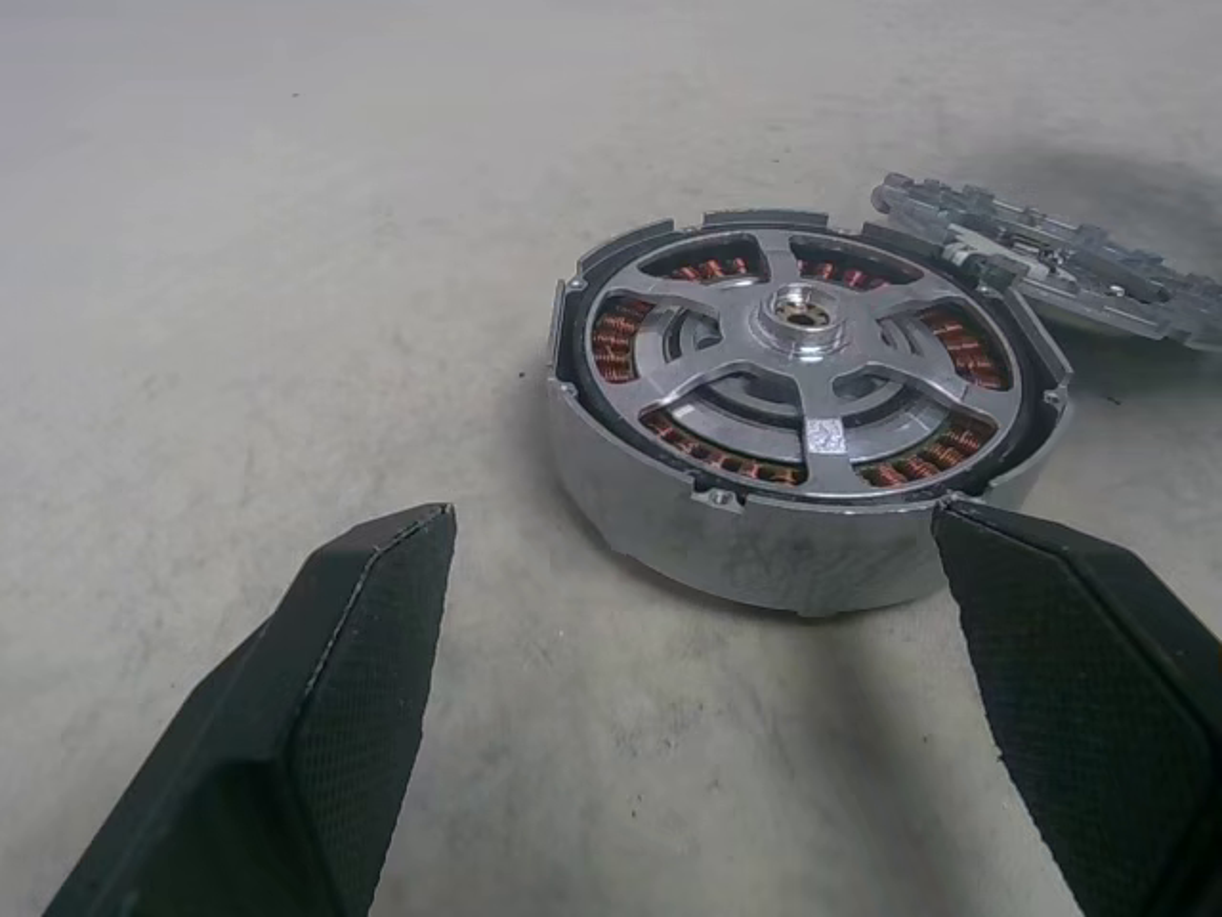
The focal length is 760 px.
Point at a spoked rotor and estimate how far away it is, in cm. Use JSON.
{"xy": [802, 363], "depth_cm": 12.3}
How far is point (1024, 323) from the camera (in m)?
0.134
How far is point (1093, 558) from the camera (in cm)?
7.3
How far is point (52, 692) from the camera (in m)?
0.109
